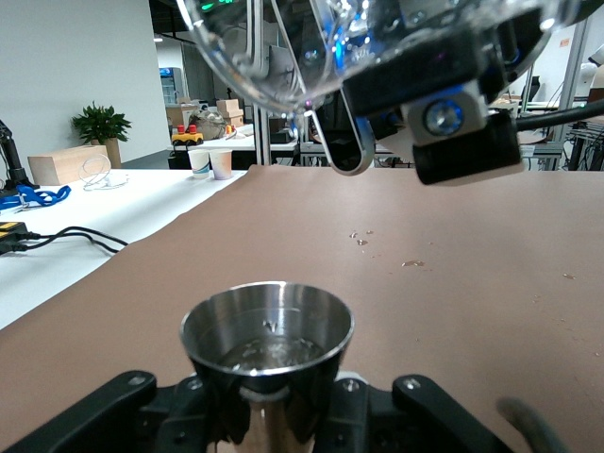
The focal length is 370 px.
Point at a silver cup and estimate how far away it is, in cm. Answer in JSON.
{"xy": [265, 343], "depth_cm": 13.5}
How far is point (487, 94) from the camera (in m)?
0.136
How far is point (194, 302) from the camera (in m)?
0.456
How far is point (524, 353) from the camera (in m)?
0.351
